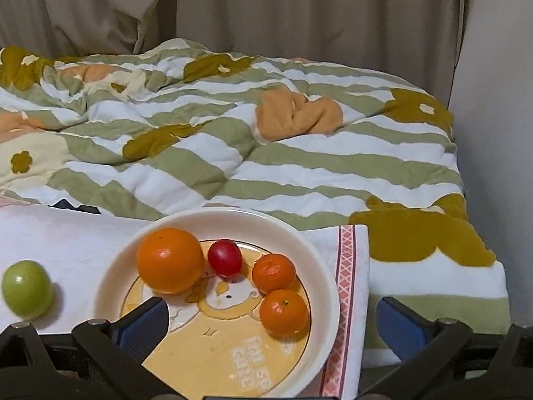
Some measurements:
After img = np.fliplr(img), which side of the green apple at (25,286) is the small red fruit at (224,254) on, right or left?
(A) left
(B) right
A
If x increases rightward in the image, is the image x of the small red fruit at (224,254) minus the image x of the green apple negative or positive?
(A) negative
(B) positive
B
